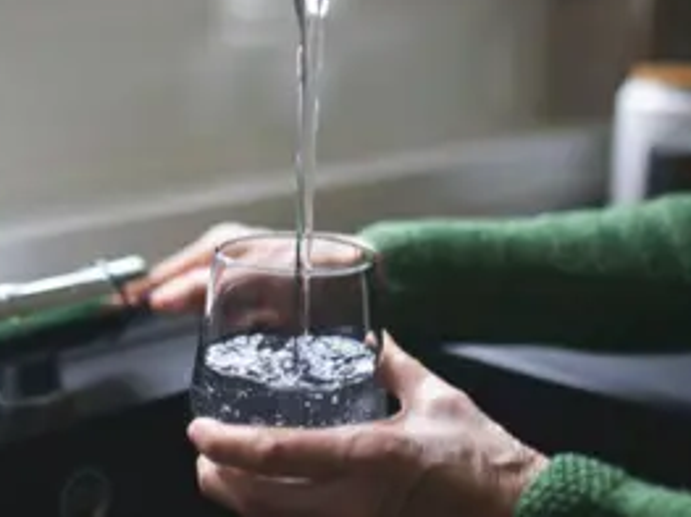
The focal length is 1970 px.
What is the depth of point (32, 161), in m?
1.28
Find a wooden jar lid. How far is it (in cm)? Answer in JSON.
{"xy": [684, 74], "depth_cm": 152.3}
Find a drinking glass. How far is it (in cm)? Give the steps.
Location: (290, 334)
Edge pixels: (269, 423), (313, 234)
Size in pixels = sqrt((313 - 269)**2 + (423 - 234)**2) = 194 px
Actual size ~ 9.1 cm
Distance from the camera = focal length * actual size / size in pixels = 1970 * 9.1 / 194 = 92.4 cm
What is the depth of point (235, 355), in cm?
92.5
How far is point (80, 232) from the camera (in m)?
1.24
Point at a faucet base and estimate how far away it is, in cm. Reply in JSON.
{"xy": [24, 384], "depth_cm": 108.7}
